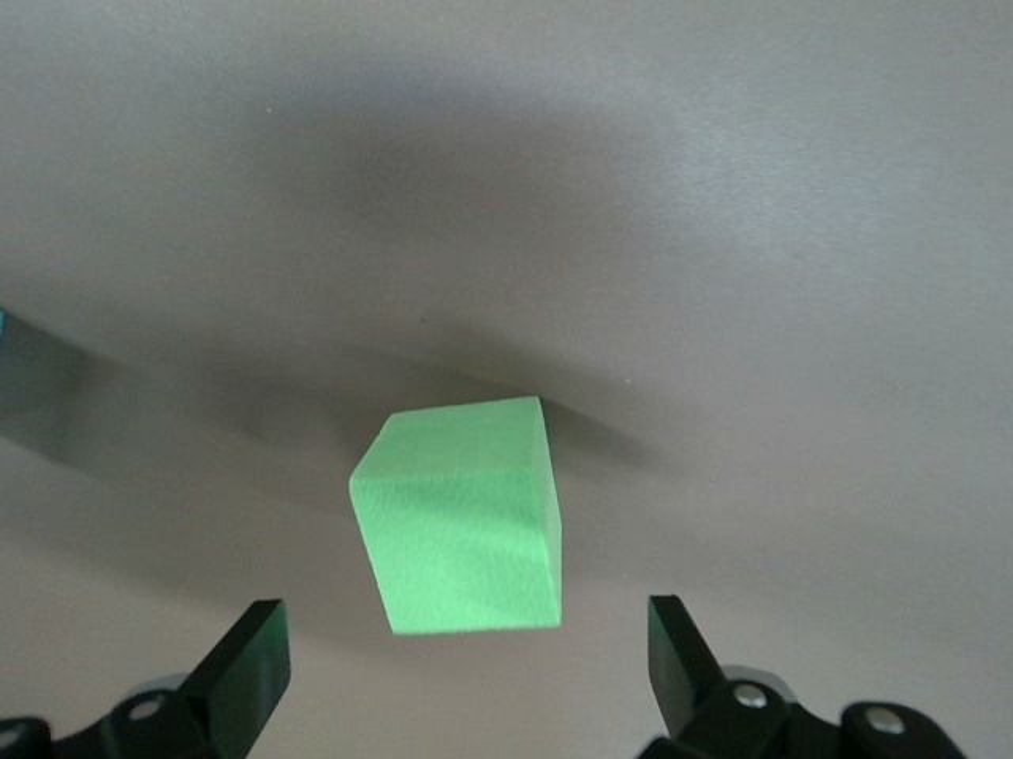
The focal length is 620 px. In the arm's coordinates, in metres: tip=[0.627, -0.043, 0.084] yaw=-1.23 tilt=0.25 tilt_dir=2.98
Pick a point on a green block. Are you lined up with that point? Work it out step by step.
Green block: at (451, 486)
Where the gripper would land: (486, 541)
Offset right in the picture ~ -0.009 m
Offset up in the picture ~ 0.018 m
Picture right, in the arm's axes = (cos(yaw), sin(yaw)) = (cos(-1.23), sin(-1.23)) = (0.334, -0.942)
Picture up, in the arm's axes = (-sin(yaw), cos(yaw)) = (0.942, 0.334)
Move = offset right * picture right + offset up * picture up = -0.009 * (0.334, -0.942) + 0.018 * (0.942, 0.334) = (0.014, 0.014) m
New position = tip + move = (0.627, -0.043) + (0.014, 0.014) = (0.641, -0.029) m
Distance to move = sqrt(0.014**2 + 0.014**2) = 0.01980 m
Lined up (within 0.02 m)? 0.01980 < 0.02, so yes
